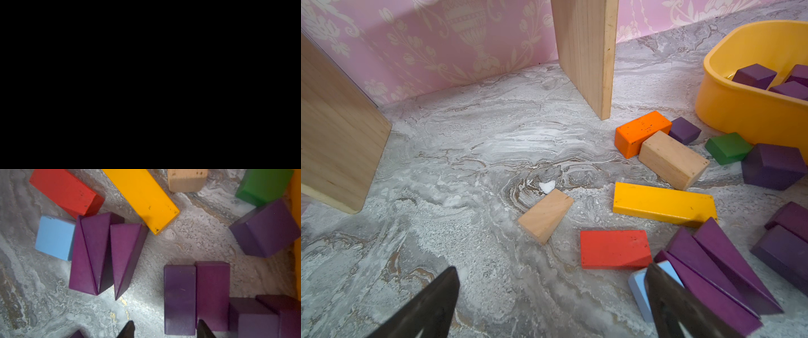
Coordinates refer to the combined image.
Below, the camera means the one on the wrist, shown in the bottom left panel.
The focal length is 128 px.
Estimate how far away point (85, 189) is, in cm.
11.4
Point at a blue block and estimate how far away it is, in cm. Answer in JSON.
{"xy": [55, 238], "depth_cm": 10.5}
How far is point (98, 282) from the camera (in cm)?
10.5
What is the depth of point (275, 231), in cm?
9.2
